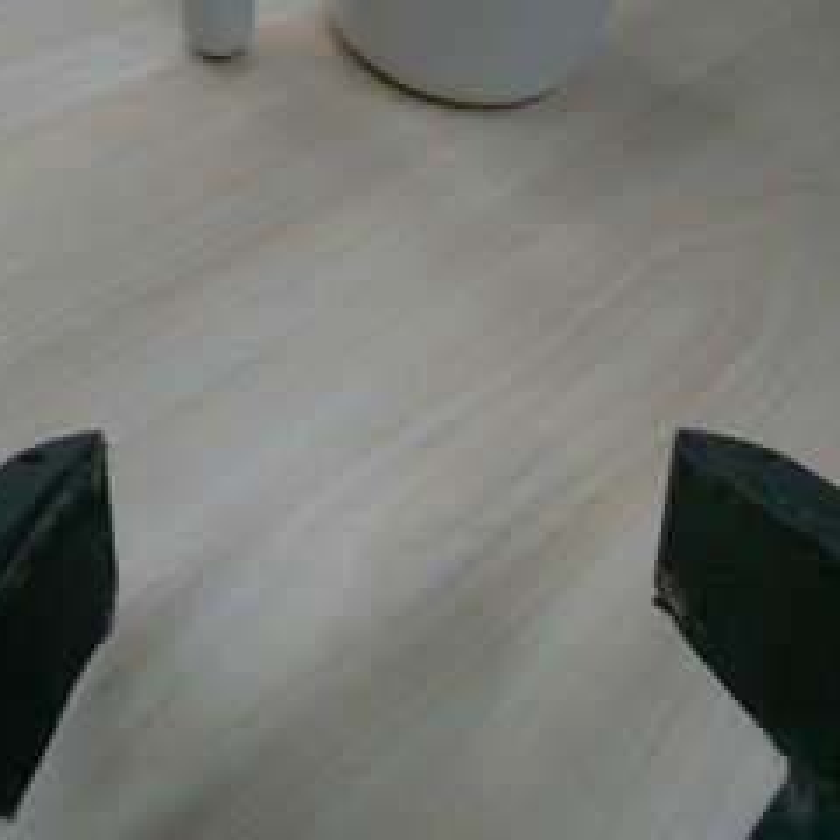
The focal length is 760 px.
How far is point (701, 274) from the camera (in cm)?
17.3
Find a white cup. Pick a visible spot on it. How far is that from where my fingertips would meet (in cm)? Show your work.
Where the fingertips would meet: pixel (394, 470), depth ≈ 11.4 cm
White cup: pixel (470, 50), depth ≈ 17.7 cm
Ahead = object depth - fingertip depth = 17.7 - 11.4 = 6.3 cm
Right of the fingertips ≈ 2.3 cm
Down from the fingertips ≈ -9.4 cm
Straight-line distance = √(ahead² + right² + down²) = √(6.3² + 2.3² + (-9.4)²) = 11.5 cm
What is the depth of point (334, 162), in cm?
17.5
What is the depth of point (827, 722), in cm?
6.9
